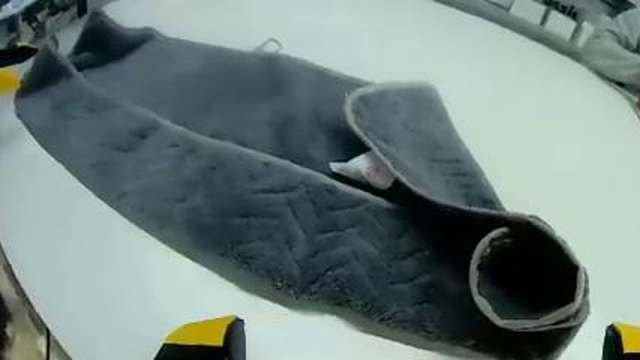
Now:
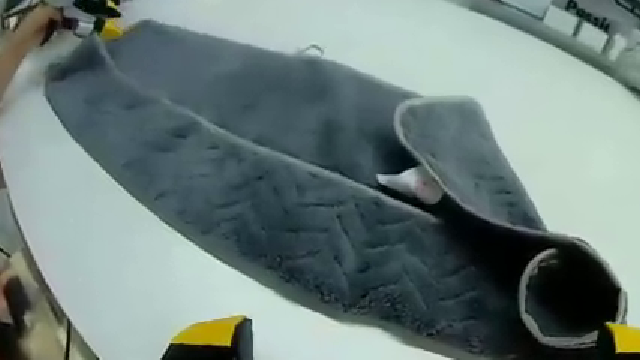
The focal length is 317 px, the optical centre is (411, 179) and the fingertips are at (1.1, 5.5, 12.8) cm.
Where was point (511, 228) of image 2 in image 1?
[463, 209]
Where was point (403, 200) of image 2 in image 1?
[356, 186]
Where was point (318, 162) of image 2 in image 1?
[271, 152]
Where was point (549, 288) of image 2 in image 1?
[501, 268]
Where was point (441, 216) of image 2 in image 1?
[394, 201]
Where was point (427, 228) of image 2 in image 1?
[380, 213]
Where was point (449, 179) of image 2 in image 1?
[400, 163]
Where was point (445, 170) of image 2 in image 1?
[398, 155]
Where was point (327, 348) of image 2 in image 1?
[282, 336]
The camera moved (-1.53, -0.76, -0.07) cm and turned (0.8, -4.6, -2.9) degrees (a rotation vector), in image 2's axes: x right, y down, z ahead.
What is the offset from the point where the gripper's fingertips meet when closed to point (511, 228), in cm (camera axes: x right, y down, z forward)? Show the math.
In image 1: (463, 209)
Lens distortion: too large to triangulate
Depth by eye: about 17.0 cm
Right of the camera: about 5.6 cm
Down from the camera: about 2.7 cm
From the fingertips = (right, down, depth) - fingertips = (5.6, 2.7, 17.0) - (1.1, 5.5, 12.8) = (4.5, -2.8, 4.2) cm
Would closing now pinch that exact spot? no
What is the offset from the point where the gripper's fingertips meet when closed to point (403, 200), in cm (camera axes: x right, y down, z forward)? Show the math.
In image 1: (356, 186)
Lens distortion: small
Corrected for the turn = (356, 186) rotated by (-0.8, 4.6, 2.9) degrees = (381, 188)
Parallax in x = 381 - 403 = -22 px
Pixels from centre = 381 - 411 = -30 px
Depth = (focal length * move right - pixels from centre * move ahead) / parallax = (317 * (-1.53) - (-30) * (-0.07)) / (-22) = (-485.01 - 2.1) / (-22) = -487.11 / (-22) = 22.1 cm
Right of the camera = (x - centre x) * depth / focal length = (403 - 411) * 22.1 / 317 = -0.6 cm
Down from the camera = (y - centre y) * depth / focal length = (200 - 179) * 22.1 / 317 = 1.5 cm
From the fingertips = (right, down, depth) - fingertips = (-0.6, 1.5, 22.1) - (1.1, 5.5, 12.8) = (-1.7, -4.0, 9.3) cm
Would closing now pinch that exact spot? no
